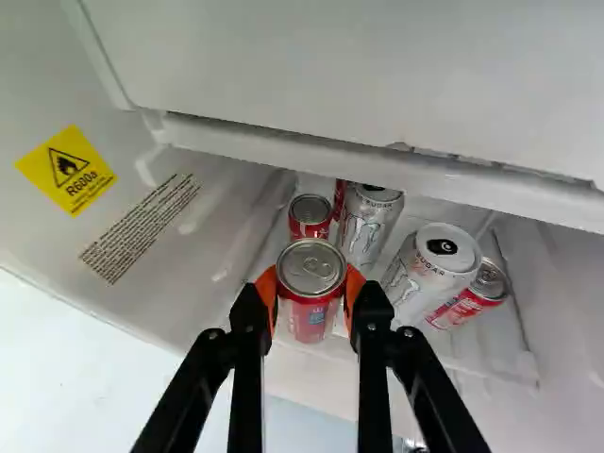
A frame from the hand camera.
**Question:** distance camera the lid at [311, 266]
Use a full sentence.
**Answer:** Seen from the camera, the lid at [311, 266] lies at a depth of 17.2 cm.

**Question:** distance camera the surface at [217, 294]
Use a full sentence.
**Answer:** Seen from the camera, the surface at [217, 294] lies at a depth of 25.1 cm.

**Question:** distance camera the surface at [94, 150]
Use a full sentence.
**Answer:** Seen from the camera, the surface at [94, 150] lies at a depth of 10.7 cm.

